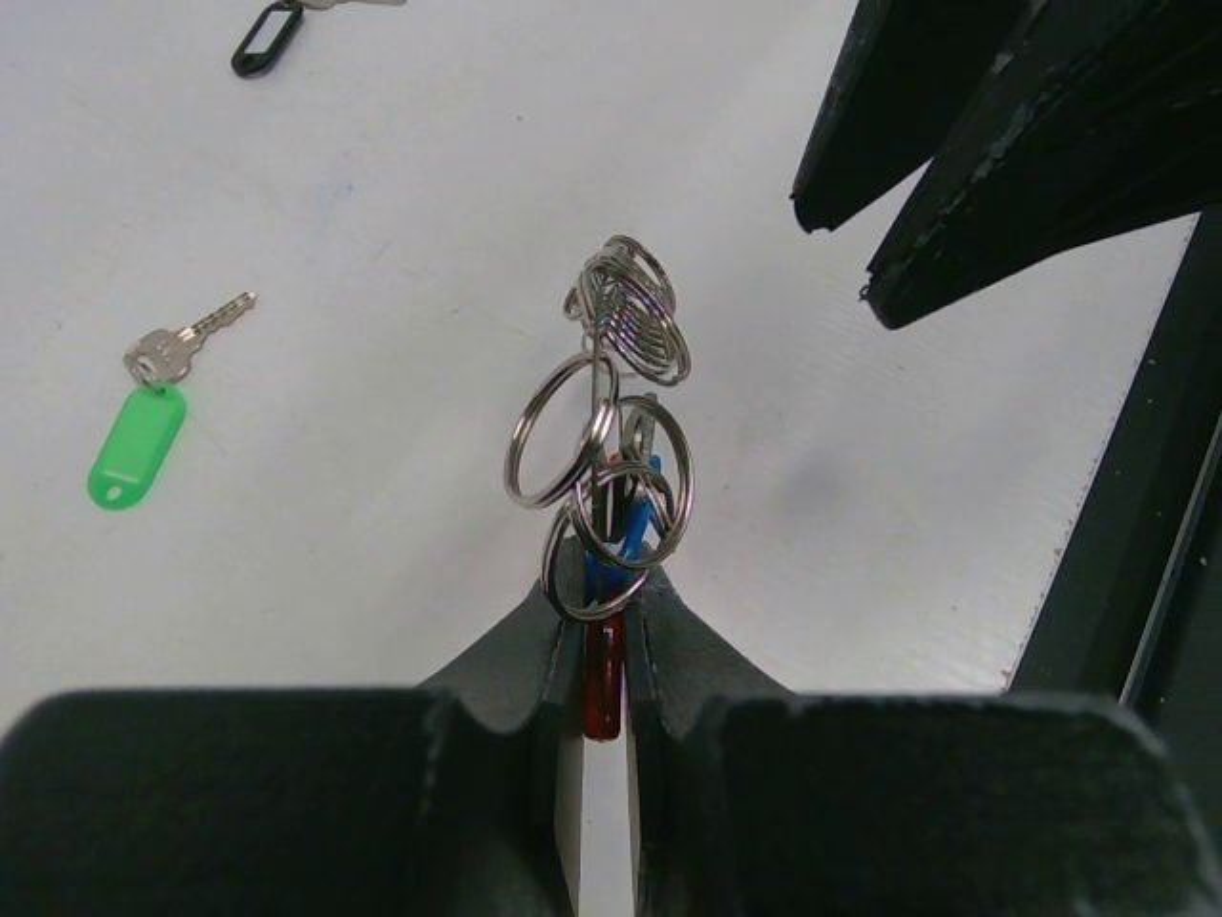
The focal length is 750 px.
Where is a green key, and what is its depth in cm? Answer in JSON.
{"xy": [138, 444], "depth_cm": 26.2}
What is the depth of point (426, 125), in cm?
31.9
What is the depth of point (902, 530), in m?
0.244
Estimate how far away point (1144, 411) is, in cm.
25.8
